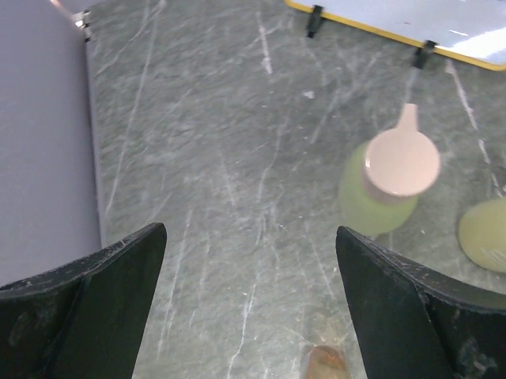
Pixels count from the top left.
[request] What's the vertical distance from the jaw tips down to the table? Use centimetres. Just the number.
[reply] 25
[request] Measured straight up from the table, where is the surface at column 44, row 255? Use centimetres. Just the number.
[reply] 7
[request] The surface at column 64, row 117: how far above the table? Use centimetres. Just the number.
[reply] 2
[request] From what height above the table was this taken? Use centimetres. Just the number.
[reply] 40
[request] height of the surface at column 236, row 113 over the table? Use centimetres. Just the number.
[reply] 0
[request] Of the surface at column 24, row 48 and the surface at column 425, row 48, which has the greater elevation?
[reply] surface at column 24, row 48
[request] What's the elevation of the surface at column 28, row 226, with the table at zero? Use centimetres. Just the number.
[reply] 9
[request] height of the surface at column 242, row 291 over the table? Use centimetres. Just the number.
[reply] 0
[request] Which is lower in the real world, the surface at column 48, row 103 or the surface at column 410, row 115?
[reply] surface at column 48, row 103
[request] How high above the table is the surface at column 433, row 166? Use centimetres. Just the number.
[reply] 18
